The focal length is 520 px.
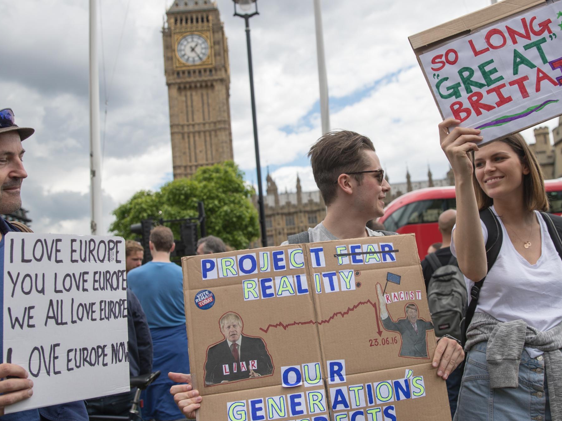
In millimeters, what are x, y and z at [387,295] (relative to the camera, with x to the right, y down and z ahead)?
(416, 332, 2045)

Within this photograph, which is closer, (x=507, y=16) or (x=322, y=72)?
(x=507, y=16)

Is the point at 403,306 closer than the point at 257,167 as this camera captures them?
Yes

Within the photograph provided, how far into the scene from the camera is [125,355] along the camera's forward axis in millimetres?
2147

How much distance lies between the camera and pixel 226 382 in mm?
1857

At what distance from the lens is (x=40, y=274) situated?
190cm

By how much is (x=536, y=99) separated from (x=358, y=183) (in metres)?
0.80

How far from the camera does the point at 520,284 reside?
83.1 inches

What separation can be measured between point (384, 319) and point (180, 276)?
3.47 meters

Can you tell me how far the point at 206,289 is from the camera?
1919 millimetres

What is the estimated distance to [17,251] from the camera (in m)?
1.83

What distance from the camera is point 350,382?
1939 mm

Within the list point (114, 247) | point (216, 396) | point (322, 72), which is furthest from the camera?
point (322, 72)

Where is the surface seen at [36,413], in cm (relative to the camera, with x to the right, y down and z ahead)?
(-94, 78, 200)

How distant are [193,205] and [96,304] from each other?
4555 cm

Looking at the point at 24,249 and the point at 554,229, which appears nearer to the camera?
the point at 24,249

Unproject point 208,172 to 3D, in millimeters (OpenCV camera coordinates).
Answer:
(-7208, -3791, 51127)

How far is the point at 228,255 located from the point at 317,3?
12030 mm

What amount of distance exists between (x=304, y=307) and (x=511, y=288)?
859 millimetres

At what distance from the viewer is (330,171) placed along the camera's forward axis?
241cm

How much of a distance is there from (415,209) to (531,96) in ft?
55.5

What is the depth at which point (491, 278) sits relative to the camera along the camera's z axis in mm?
2145

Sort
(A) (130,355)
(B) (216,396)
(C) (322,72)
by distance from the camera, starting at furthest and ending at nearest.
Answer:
(C) (322,72) > (A) (130,355) > (B) (216,396)
